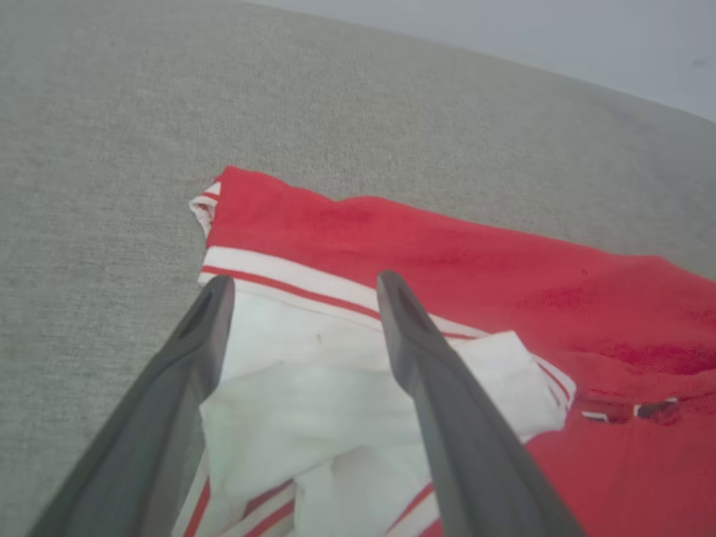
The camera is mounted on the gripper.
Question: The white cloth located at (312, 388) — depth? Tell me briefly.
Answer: The range from the camera to the white cloth located at (312, 388) is 13.6 cm.

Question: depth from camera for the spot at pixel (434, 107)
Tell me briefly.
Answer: In camera coordinates, the spot at pixel (434, 107) has a depth of 29.3 cm.

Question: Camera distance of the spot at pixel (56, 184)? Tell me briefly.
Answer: In camera coordinates, the spot at pixel (56, 184) has a depth of 16.3 cm.

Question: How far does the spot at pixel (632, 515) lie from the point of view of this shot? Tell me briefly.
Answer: In this image, the depth of the spot at pixel (632, 515) is roughly 16.4 cm.

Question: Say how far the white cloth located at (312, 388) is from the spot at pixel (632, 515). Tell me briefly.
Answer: From the white cloth located at (312, 388) to the spot at pixel (632, 515) it is 15.2 cm.

